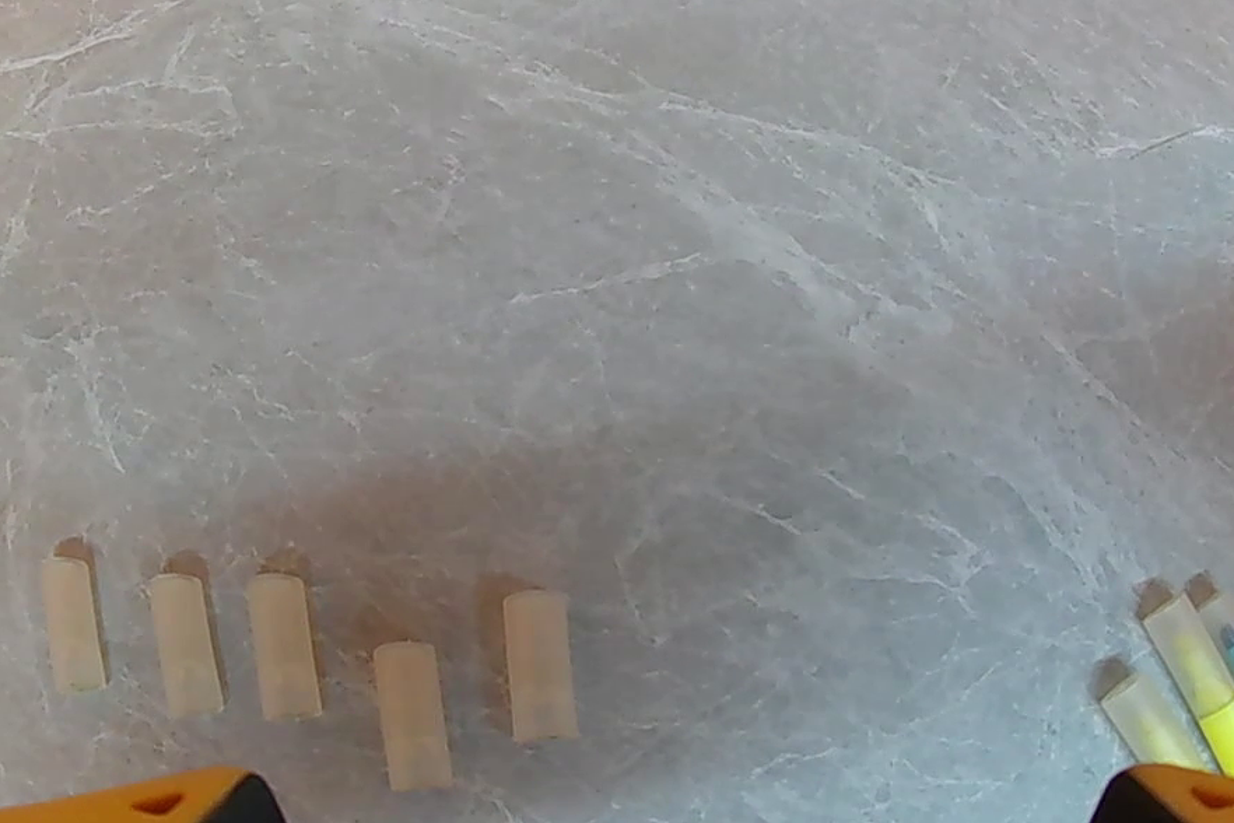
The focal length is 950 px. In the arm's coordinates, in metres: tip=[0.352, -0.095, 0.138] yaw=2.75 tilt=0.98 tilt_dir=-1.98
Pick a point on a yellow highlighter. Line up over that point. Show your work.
Yellow highlighter: pixel (1175, 627)
Where the gripper would land: (600, 816)
Gap right in the picture ~ 0.157 m
Gap up in the picture ~ 0.037 m
Picture right, in the arm's axes = (cos(yaw), sin(yaw)) = (cos(2.75), sin(2.75)) = (-0.924, 0.382)
Picture up, in the arm's axes = (-sin(yaw), cos(yaw)) = (-0.382, -0.924)
Move = gap right * picture right + gap up * picture up = 0.157 * (-0.924, 0.382) + 0.037 * (-0.382, -0.924) = (-0.159, 0.026) m
Target = tip + move = (0.352, -0.095) + (-0.159, 0.026) = (0.193, -0.069) m
Distance to move = sqrt((-0.159)**2 + 0.026**2) = 0.161 m
Lined up before moving (within 0.02 m)? 0.161 >= 0.02, so no
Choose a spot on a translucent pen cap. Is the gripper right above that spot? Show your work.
Translucent pen cap: pixel (1156, 732)
Where the gripper would land: (600, 816)
Gap right in the picture ~ 0.147 m
Gap up in the picture ~ 0.009 m
Picture right, in the arm's axes = (cos(yaw), sin(yaw)) = (cos(2.75), sin(2.75)) = (-0.924, 0.382)
Picture up, in the arm's axes = (-sin(yaw), cos(yaw)) = (-0.382, -0.924)
Move = gap right * picture right + gap up * picture up = 0.147 * (-0.924, 0.382) + 0.009 * (-0.382, -0.924) = (-0.139, 0.048) m
Target = tip + move = (0.352, -0.095) + (-0.139, 0.048) = (0.213, -0.047) m
Distance to move = sqrt((-0.139)**2 + 0.048**2) = 0.147 m
Lined up (within 0.02 m)? 0.147 >= 0.02, so no
